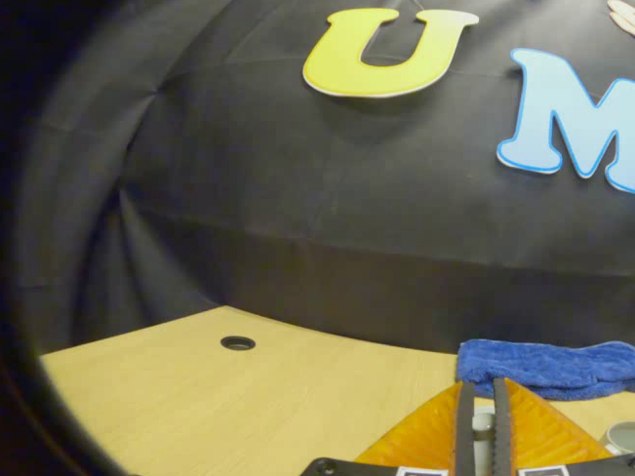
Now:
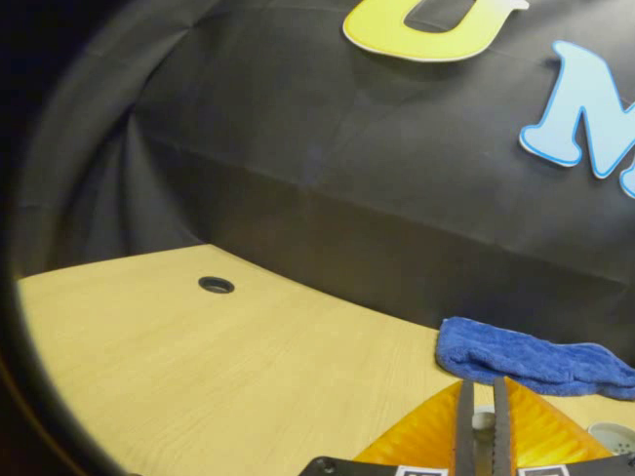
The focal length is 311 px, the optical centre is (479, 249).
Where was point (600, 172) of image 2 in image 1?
[584, 171]
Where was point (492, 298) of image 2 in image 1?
[504, 315]
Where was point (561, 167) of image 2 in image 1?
[544, 175]
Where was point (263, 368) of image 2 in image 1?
[293, 413]
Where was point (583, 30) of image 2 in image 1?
[538, 33]
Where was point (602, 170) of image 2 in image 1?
[586, 169]
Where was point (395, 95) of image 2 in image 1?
[368, 134]
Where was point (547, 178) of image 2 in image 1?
[533, 189]
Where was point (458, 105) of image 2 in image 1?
[433, 133]
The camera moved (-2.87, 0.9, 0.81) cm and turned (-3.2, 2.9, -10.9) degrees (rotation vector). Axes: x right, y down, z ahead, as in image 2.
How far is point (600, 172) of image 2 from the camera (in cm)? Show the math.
In image 1: (584, 171)
Lens distortion: too large to triangulate
Estimated depth ≈ 55.9 cm
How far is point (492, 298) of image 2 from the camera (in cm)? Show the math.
In image 1: (504, 315)
Lens distortion: too large to triangulate
Estimated depth ≈ 55.6 cm
